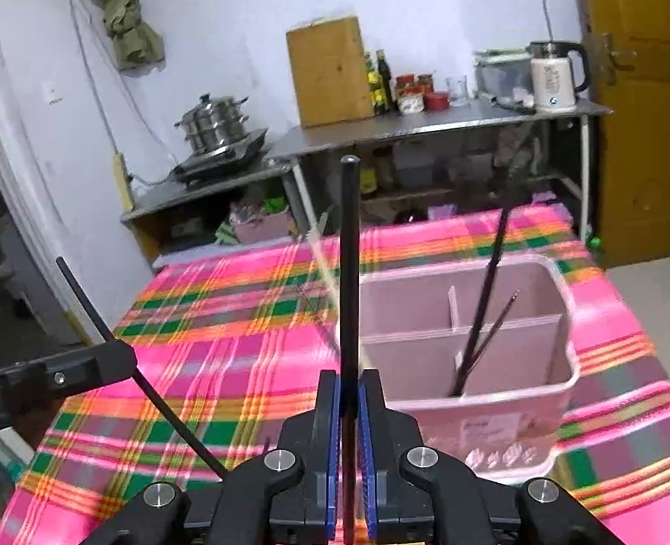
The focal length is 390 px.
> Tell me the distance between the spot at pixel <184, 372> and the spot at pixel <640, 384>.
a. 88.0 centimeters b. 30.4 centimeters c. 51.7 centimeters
c.
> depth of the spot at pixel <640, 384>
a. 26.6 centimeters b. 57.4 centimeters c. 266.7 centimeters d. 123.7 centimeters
a.
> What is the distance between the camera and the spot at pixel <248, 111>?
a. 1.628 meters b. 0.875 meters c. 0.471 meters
a.
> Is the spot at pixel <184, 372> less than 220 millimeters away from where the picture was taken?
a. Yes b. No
b.
